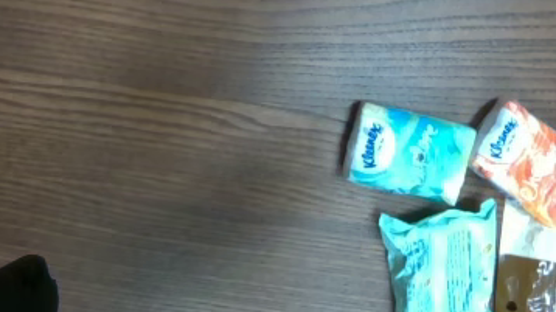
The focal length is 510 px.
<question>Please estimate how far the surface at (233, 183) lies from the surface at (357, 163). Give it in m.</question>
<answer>~0.085 m</answer>
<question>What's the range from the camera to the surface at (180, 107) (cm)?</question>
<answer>~33.8 cm</answer>
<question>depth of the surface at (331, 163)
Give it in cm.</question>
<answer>~34.3 cm</answer>
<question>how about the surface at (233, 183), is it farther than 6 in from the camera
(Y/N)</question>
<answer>Y</answer>
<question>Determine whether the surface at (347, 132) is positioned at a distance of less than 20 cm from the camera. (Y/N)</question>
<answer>N</answer>
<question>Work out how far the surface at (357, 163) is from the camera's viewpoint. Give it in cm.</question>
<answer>~31.8 cm</answer>
